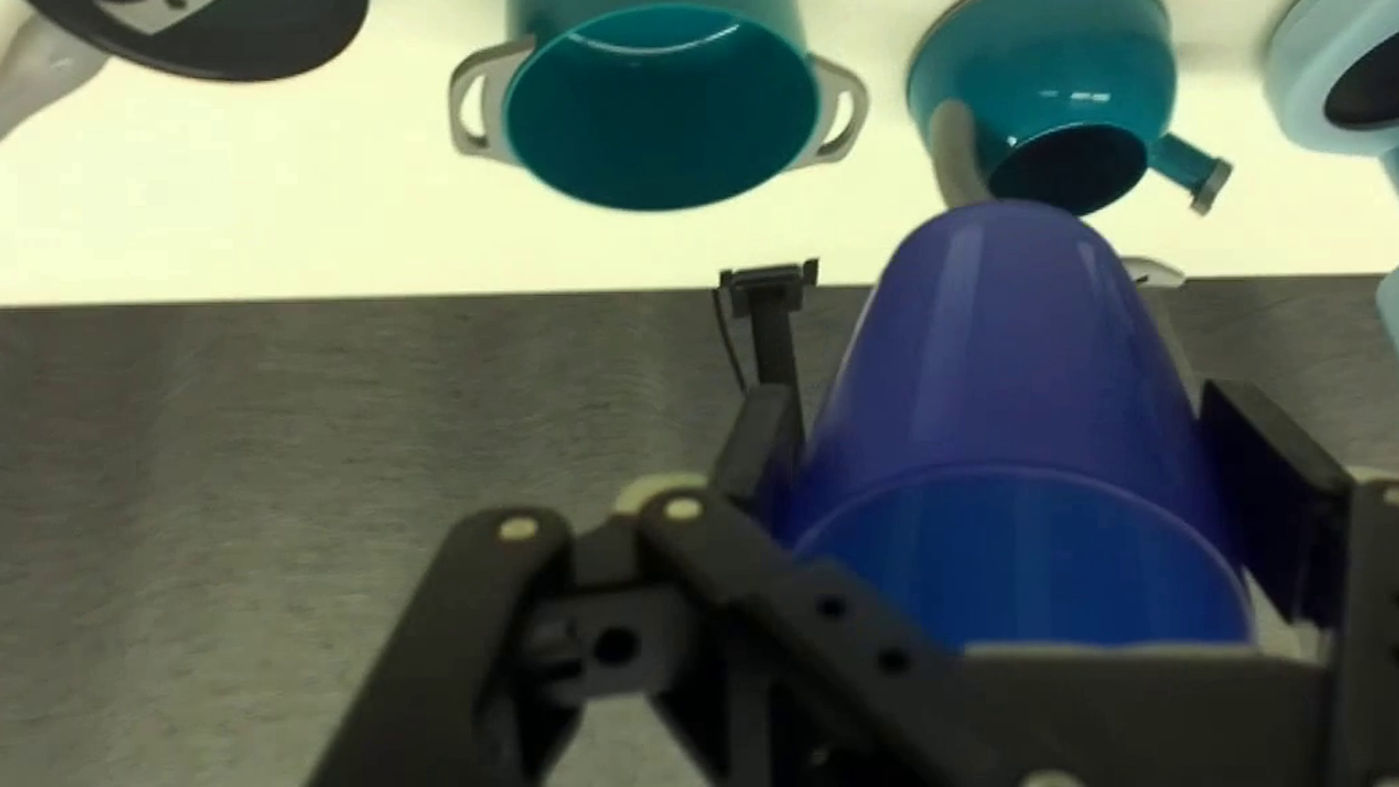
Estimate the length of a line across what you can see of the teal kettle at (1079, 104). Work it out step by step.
Actual size ≈ 9.8 cm
Opposite edges: (969, 150), (1174, 66)
Size in pixels = √((1174 − 969)² + (150 − 66)²) = 222 px
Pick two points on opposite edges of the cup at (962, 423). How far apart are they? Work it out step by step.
Actual size ≈ 5.9 cm
Opposite edges: (815, 423), (1196, 423)
Size in pixels = 1196 − 815 = 381 px
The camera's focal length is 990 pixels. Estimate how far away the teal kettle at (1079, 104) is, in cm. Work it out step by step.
Distance from the camera = focal length × actual size / size in pixels = 990 × 9.8 / 222 = 43.7 cm
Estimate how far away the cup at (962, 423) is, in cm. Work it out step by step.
Distance from the camera = focal length × actual size / size in pixels = 990 × 5.9 / 381 = 15.3 cm
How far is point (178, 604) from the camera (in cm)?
76.2
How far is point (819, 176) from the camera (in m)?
0.55
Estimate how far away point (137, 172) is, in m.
0.47
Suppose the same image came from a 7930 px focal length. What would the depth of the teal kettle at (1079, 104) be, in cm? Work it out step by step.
Distance from the camera = focal length × actual size / size in pixels = 7930 × 9.8 / 222 = 350.1 cm
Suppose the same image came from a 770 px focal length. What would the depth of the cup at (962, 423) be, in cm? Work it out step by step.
Distance from the camera = focal length × actual size / size in pixels = 770 × 5.9 / 381 = 11.9 cm
